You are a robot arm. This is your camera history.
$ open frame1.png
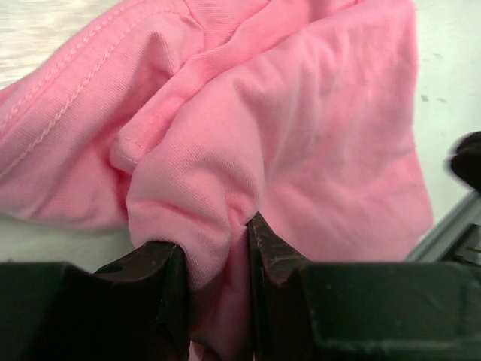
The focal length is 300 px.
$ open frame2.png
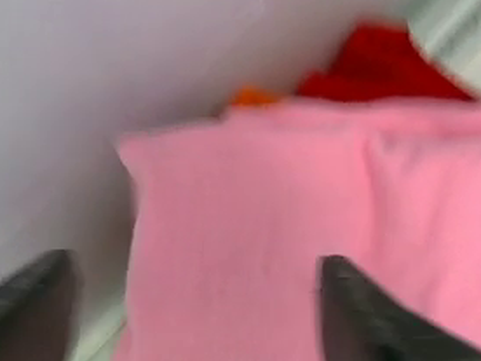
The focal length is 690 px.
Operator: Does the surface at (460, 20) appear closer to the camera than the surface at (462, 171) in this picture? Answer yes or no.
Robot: no
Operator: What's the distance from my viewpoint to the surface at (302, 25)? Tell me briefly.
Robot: Maybe 32.7 cm.
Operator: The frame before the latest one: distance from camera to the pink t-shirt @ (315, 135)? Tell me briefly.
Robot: It's 16.6 cm away.
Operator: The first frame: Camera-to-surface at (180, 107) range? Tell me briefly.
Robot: Estimated at 11.5 cm.
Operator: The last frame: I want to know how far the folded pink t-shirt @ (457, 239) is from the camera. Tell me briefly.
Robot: Roughly 27.9 cm from the viewpoint.
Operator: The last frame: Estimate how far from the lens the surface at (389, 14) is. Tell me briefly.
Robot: Around 39.6 cm.
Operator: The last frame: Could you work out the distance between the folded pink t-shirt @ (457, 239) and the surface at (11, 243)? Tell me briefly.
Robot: They're about 18.0 cm apart.
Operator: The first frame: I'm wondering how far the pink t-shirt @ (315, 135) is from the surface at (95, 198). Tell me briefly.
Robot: Roughly 11.7 cm in a straight line.
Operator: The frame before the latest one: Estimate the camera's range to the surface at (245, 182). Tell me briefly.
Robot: Its depth is about 11.7 cm.
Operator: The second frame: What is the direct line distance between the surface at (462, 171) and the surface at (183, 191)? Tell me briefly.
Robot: 11.3 cm
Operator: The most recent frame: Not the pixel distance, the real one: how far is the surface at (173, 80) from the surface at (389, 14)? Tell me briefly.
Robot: That's roughly 17.2 cm.
